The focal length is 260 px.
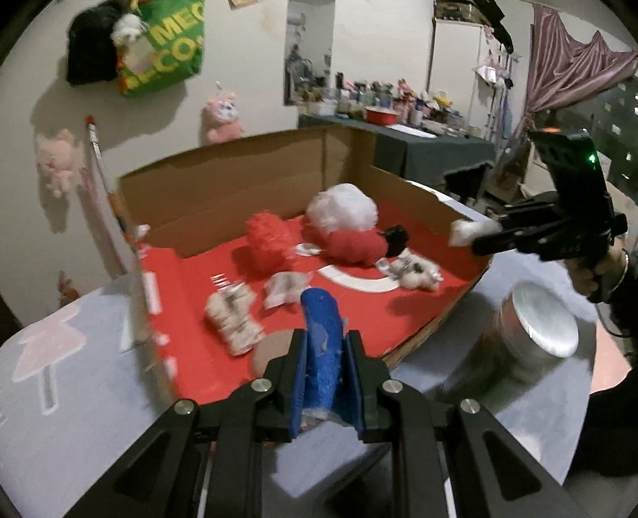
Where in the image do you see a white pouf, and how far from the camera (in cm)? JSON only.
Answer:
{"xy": [342, 210], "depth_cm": 31.7}

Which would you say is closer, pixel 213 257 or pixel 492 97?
pixel 213 257

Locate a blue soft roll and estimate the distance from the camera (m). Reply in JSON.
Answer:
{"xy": [322, 342], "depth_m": 0.111}

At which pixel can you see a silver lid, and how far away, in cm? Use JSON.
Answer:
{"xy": [539, 321], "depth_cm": 9.7}

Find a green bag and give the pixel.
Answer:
[162,45]

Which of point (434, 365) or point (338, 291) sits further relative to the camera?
point (338, 291)

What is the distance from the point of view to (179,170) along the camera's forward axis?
25.0 centimetres

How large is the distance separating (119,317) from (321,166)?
1.130 ft

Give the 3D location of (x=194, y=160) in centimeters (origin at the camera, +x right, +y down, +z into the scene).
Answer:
(-14.3, -11.4, 25.6)

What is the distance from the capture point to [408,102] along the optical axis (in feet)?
3.82

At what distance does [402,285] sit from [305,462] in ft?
0.69

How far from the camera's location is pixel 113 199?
70.6 centimetres

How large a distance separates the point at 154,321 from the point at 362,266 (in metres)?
0.24

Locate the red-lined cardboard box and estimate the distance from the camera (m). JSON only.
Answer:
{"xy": [225, 200], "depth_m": 0.308}

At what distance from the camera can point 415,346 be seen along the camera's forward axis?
7.10 inches

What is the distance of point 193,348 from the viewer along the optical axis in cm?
18.9

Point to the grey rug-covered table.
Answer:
[74, 401]

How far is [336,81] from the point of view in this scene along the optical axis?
1.20 metres

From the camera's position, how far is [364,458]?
0.14 meters

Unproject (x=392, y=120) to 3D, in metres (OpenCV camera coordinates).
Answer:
(0.349, -0.672, 1.075)

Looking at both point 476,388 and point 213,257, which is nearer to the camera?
point 476,388

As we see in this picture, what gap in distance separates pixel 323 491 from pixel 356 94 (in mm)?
1357

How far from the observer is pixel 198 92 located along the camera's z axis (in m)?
0.84
